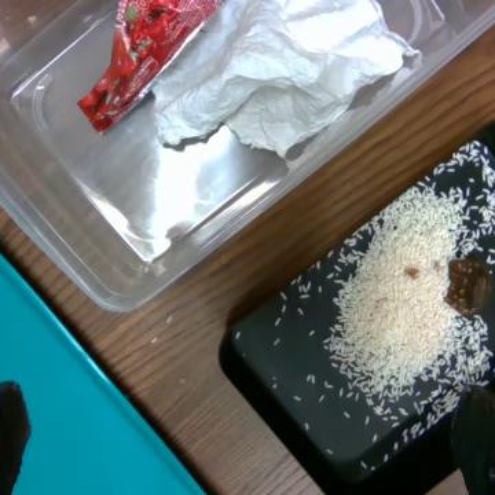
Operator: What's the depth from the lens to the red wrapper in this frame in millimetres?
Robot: 285
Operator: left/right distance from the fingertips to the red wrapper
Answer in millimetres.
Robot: left 53
